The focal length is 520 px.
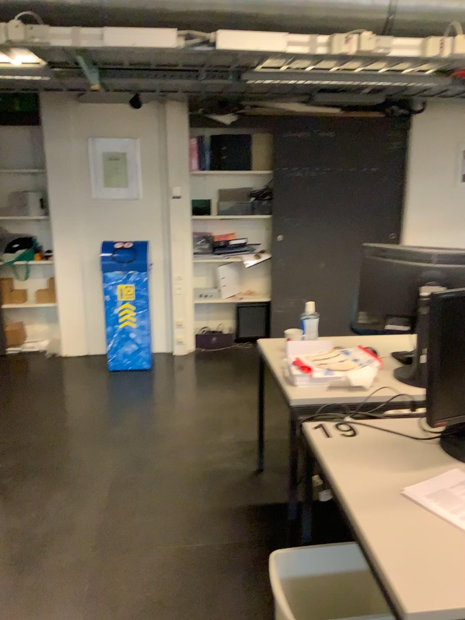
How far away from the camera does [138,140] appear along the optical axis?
4422mm

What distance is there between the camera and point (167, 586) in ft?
6.49

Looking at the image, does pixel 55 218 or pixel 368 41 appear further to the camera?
pixel 55 218

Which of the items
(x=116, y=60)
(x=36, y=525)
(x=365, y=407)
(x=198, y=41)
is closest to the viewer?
(x=365, y=407)

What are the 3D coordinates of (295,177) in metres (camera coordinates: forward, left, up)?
(4.67, -0.56, 1.19)

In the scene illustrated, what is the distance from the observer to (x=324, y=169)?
4691mm

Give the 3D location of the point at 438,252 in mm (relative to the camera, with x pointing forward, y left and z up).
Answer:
(2080, -825, 227)

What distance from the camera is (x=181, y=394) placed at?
3.86m

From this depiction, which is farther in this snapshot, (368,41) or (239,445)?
(239,445)

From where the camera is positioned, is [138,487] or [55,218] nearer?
[138,487]

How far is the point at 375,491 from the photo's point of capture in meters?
1.31

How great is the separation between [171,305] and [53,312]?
1082 millimetres

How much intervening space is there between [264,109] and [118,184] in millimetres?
1387

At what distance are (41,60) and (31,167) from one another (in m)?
1.94

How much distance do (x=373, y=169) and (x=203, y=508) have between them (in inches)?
138

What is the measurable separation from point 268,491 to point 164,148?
3.00 m

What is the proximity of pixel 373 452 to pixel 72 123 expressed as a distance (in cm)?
387

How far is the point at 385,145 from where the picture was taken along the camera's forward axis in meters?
4.72

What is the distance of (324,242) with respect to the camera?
15.9 feet

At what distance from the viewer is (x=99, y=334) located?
481cm

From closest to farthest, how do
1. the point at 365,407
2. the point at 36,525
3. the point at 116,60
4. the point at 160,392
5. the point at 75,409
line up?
the point at 365,407, the point at 36,525, the point at 116,60, the point at 75,409, the point at 160,392

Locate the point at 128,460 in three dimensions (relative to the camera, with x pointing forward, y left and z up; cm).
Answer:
(290, 59, -85)

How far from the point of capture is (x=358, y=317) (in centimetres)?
225
